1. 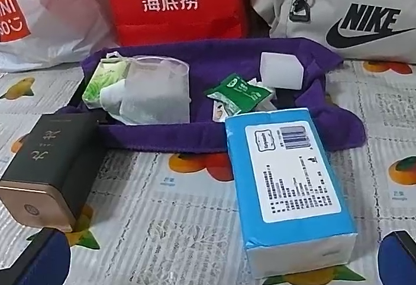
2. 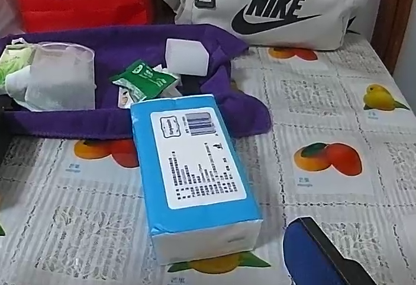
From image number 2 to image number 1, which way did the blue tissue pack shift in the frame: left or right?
Right.

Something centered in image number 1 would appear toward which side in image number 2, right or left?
Left.

